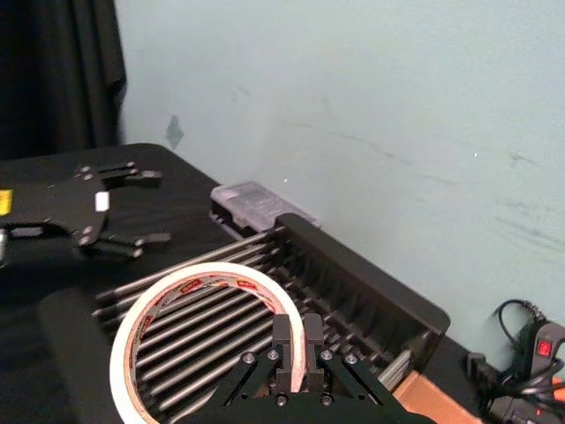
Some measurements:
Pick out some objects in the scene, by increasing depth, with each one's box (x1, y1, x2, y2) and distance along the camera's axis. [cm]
black power strip: [467, 299, 565, 424], 29.9 cm
brown cardboard box: [394, 372, 483, 424], 31.1 cm
black roller rack: [40, 215, 449, 424], 34.2 cm
clear plastic box: [211, 181, 319, 232], 51.7 cm
black curtain: [0, 0, 125, 159], 83.8 cm

